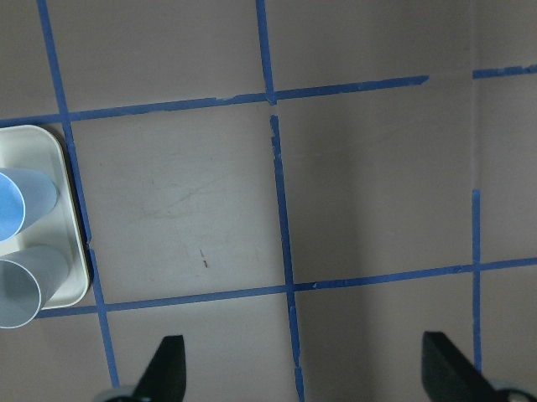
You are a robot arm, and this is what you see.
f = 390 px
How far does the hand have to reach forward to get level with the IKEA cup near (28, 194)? roughly 0.237 m
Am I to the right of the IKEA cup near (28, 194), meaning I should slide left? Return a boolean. true
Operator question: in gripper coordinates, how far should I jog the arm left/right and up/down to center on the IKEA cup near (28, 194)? left by 0.260 m, up by 0.039 m
